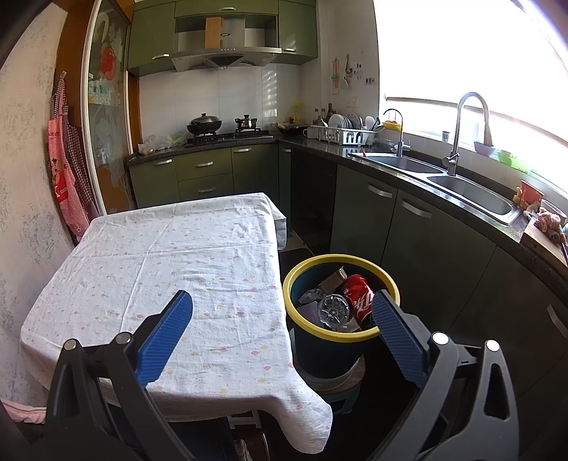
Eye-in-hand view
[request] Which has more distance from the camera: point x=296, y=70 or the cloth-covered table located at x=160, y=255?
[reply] I'd go with point x=296, y=70.
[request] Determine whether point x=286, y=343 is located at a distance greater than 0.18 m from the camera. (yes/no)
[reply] Yes.
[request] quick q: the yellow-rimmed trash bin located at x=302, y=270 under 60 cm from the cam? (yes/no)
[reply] Yes.
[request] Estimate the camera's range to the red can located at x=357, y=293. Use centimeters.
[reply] Roughly 41.8 cm from the viewpoint.
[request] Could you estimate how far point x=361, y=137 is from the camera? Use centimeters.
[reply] I'd say 131.3 cm.
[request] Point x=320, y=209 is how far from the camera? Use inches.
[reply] Around 50.1 in.
